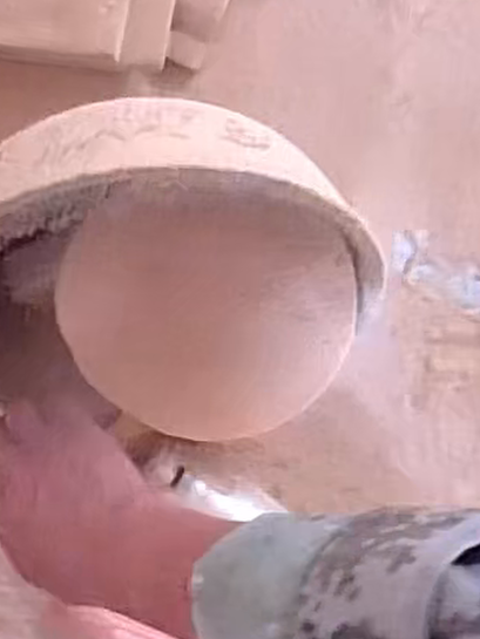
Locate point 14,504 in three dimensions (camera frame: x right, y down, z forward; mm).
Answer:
(-132, 109, 513)

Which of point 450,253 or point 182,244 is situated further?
point 450,253

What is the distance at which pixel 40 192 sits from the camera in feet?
1.322

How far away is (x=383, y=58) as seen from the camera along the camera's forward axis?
618 millimetres

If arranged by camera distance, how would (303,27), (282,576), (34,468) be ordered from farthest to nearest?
(303,27)
(34,468)
(282,576)

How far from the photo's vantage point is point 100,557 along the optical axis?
460 millimetres

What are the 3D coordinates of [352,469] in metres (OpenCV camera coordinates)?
(0.082, 0.110, 0.662)

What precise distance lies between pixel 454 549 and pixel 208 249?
26.3 cm

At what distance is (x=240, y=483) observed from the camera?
1.939 ft

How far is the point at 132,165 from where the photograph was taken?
0.401 metres

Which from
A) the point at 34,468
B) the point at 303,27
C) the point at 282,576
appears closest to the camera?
the point at 282,576

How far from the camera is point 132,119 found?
435 mm

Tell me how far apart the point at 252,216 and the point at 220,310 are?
0.061 meters

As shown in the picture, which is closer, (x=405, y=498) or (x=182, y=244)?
(x=182, y=244)

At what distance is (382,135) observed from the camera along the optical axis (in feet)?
2.050

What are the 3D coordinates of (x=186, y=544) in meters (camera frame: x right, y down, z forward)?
(-0.027, 0.112, 0.440)

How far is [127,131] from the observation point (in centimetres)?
42.4

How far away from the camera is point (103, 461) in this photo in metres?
0.508

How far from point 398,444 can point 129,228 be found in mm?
274

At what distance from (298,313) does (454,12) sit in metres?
0.244

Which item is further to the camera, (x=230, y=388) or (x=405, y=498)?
(x=405, y=498)

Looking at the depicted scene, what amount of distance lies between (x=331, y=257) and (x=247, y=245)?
49mm

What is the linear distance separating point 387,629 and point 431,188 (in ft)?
1.281
